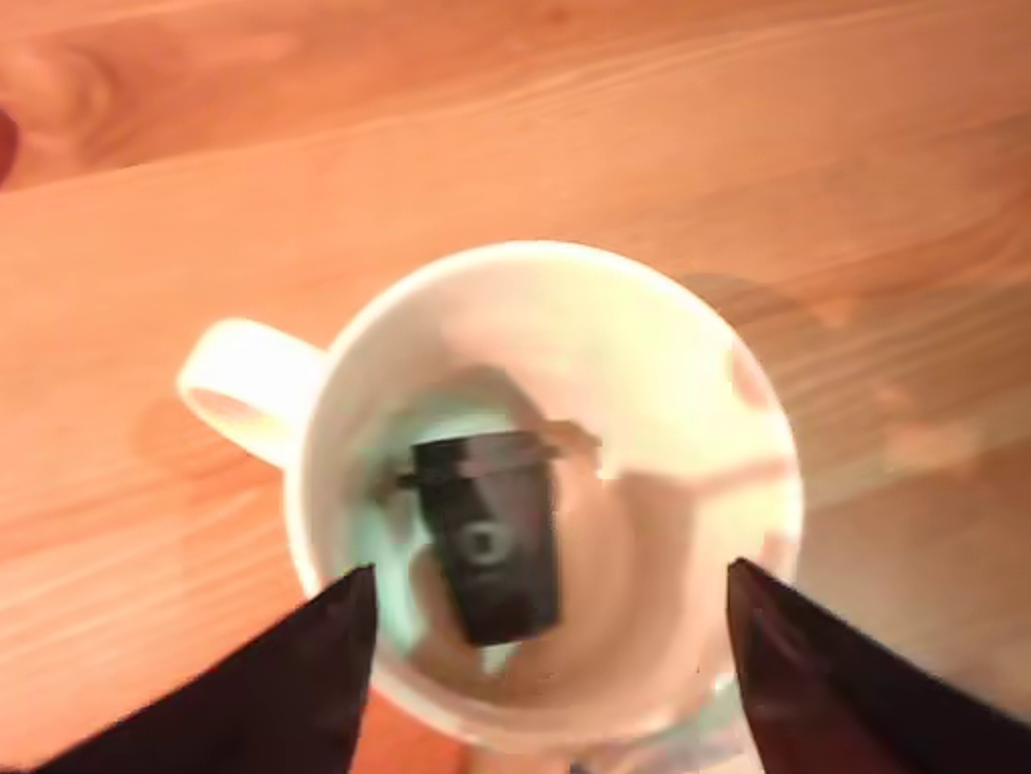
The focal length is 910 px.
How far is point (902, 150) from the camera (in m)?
0.272
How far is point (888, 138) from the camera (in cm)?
27.3
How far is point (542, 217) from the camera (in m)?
0.250
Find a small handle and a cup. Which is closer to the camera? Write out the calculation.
Small handle: pixel (251, 380), depth ≈ 15.6 cm
Cup: pixel (571, 342), depth ≈ 17.7 cm
Depths: 15.6 < 17.7
Answer: small handle
